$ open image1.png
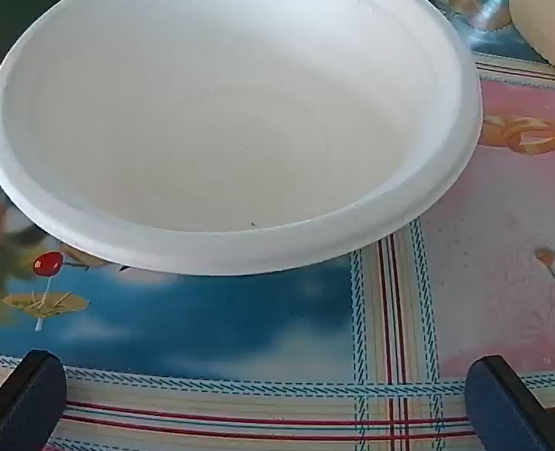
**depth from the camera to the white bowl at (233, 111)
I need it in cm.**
Around 14.6 cm.

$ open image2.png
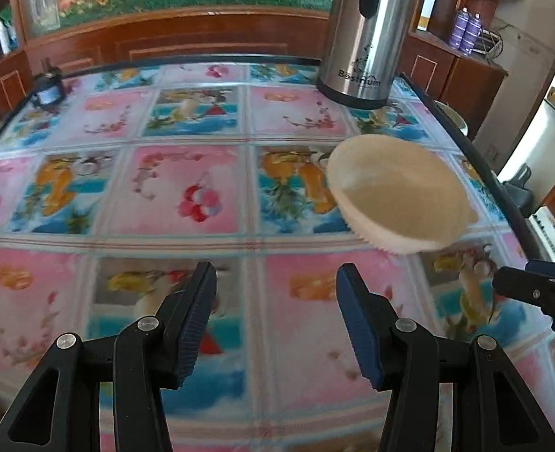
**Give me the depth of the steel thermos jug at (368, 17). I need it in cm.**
Around 27.9 cm.

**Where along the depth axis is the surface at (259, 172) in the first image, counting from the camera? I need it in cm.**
Around 13.5 cm.

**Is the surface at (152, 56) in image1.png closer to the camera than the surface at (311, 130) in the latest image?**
Yes.

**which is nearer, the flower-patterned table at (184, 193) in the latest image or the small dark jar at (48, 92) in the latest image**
The flower-patterned table.

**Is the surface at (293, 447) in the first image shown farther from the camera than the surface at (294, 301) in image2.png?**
No.

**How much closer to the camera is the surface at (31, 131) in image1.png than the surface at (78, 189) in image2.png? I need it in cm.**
15.2 cm.

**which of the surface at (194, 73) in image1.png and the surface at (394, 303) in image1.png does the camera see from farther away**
The surface at (194, 73) in image1.png.

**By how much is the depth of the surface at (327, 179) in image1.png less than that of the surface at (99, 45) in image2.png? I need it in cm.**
71.0 cm.

